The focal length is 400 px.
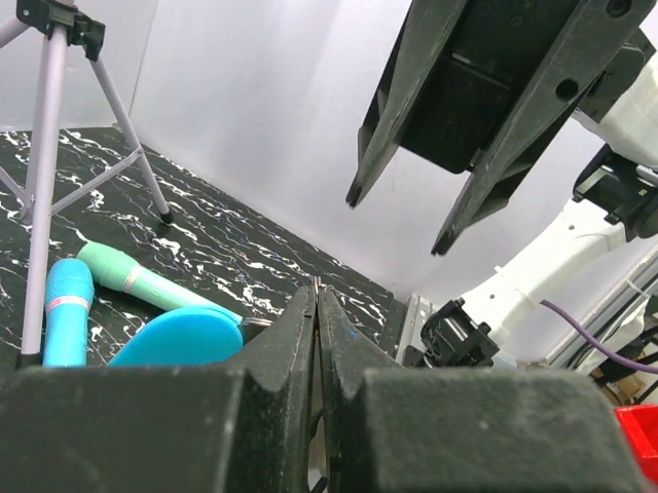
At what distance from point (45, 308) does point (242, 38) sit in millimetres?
611

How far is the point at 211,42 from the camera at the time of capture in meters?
0.790

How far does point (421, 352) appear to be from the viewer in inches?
25.43

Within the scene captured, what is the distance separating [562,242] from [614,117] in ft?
0.561

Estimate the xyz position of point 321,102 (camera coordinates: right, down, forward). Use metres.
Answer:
(0.000, -0.279, 0.760)

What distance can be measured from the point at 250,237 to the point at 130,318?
0.309 metres

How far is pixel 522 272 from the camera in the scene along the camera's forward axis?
18.80 inches

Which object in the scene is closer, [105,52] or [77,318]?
[77,318]

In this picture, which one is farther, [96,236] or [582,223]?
[96,236]

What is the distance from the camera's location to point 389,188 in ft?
2.533

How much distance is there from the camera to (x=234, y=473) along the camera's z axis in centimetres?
3.4

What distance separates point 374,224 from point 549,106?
649 mm

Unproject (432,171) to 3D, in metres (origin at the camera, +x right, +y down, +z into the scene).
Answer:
(0.203, -0.144, 0.737)

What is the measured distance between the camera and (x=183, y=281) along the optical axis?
548mm

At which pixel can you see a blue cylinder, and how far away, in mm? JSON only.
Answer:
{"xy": [67, 308], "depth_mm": 380}

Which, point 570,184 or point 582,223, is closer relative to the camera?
point 582,223

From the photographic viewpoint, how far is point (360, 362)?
0.267ft

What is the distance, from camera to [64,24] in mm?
348
